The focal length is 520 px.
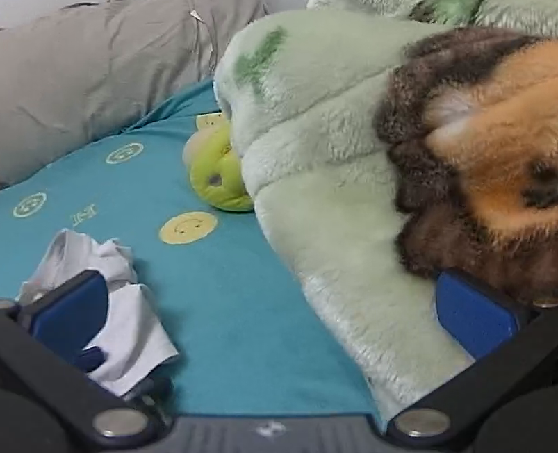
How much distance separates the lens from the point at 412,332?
0.151m

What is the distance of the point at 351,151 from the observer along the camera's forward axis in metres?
0.199

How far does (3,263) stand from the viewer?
0.689 meters

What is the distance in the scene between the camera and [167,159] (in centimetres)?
80.7

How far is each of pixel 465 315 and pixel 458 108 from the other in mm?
75

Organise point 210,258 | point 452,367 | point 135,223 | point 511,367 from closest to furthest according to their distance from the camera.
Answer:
point 511,367 → point 452,367 → point 210,258 → point 135,223

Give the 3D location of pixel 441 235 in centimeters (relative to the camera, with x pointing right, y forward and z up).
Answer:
(5.2, 16.2, -0.4)

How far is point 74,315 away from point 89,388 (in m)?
0.044

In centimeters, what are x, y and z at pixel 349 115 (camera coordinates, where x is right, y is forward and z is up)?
(2.7, 19.4, 4.2)

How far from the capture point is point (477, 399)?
0.065 m

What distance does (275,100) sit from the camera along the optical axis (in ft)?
0.758

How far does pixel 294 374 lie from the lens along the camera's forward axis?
36.8cm

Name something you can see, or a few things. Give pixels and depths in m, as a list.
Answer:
- thick green fleece blanket [509,83]: 0.146 m
- sheet [244,333]: 0.421 m

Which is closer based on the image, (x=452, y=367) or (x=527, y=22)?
(x=452, y=367)

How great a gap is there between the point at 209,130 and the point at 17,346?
2.081 feet

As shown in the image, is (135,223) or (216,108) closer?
(135,223)

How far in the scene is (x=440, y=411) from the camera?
2.48 inches

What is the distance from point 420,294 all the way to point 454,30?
0.097 m
